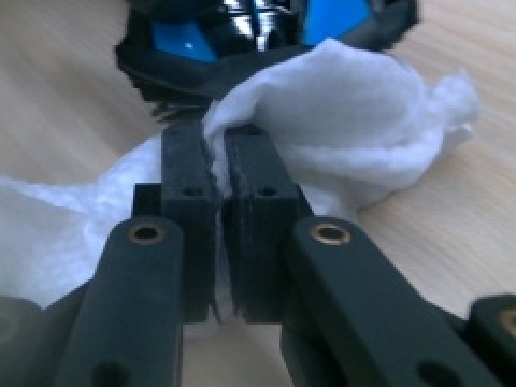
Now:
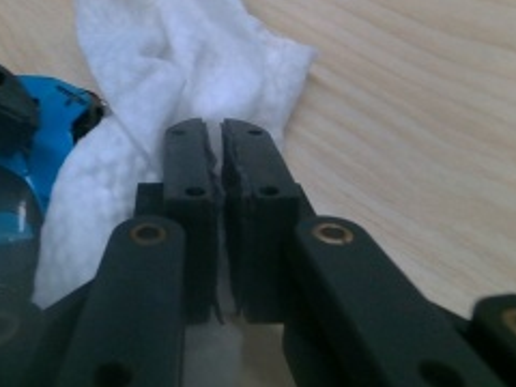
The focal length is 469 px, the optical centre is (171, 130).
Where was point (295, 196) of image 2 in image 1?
on the gripper
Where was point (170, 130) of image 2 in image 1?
moved
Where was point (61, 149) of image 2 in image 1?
moved
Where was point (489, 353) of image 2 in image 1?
on the gripper
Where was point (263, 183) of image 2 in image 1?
on the gripper
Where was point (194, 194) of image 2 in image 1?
on the gripper
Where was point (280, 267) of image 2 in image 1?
on the gripper
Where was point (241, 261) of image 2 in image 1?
on the gripper
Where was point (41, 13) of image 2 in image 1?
out of view
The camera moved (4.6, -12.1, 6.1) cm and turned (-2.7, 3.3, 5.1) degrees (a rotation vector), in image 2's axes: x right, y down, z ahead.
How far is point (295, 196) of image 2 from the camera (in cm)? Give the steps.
Match in image 1: it moves with the camera, so can't triangulate
Depth by eye ≈ 6.4 cm
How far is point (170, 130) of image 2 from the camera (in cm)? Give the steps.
Match in image 1: it moved, so can't triangulate
Depth by eye ≈ 8.8 cm
